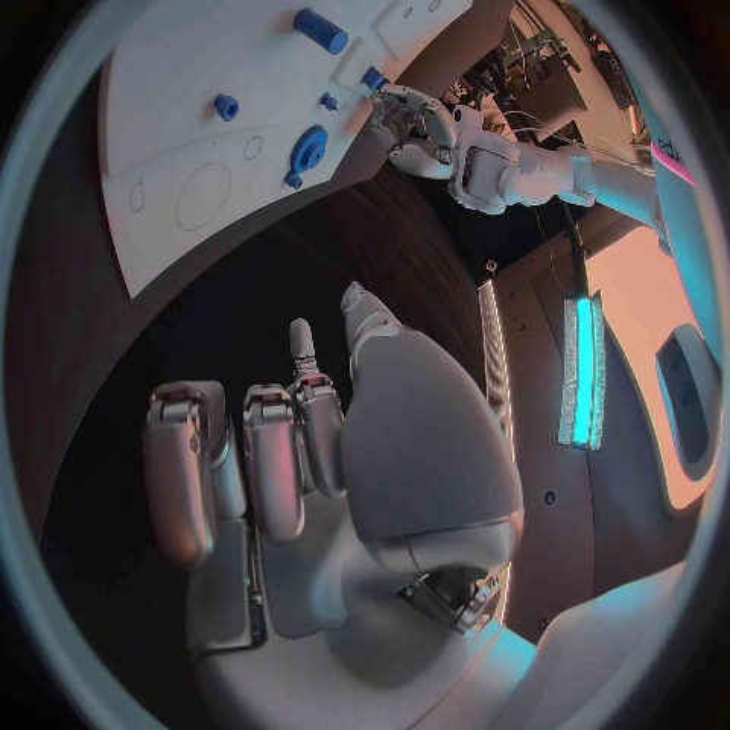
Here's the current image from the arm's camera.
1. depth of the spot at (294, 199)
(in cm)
About 33.6 centimetres.
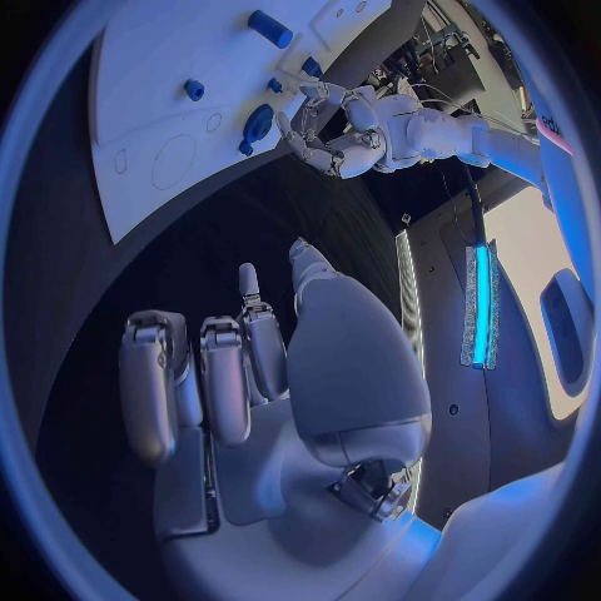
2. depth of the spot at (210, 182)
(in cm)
About 27.8 centimetres.
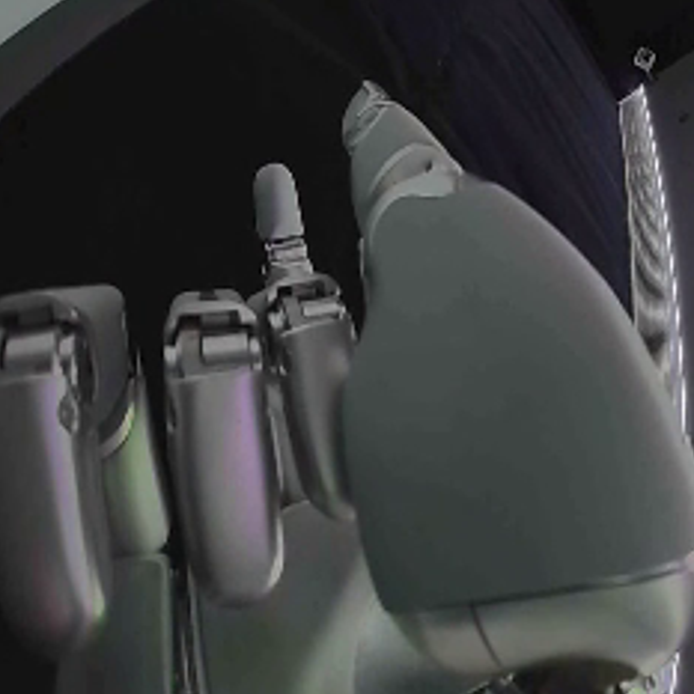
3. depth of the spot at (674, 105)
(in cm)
About 171.9 centimetres.
